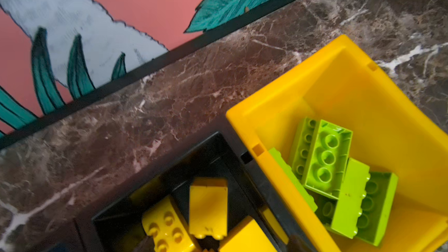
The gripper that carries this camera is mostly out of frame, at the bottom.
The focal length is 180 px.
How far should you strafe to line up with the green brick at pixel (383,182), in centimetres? Looks like 15.3 centimetres to the right.
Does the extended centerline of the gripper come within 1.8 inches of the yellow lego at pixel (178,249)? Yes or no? No.
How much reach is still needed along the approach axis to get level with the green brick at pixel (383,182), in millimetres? 66 millimetres from the fingertips.
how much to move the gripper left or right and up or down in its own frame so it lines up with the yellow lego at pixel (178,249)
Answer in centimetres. Move the gripper 3.5 centimetres to the left and 6.2 centimetres down.
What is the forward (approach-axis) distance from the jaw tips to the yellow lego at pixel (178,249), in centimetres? 4.1 centimetres from the fingertips.
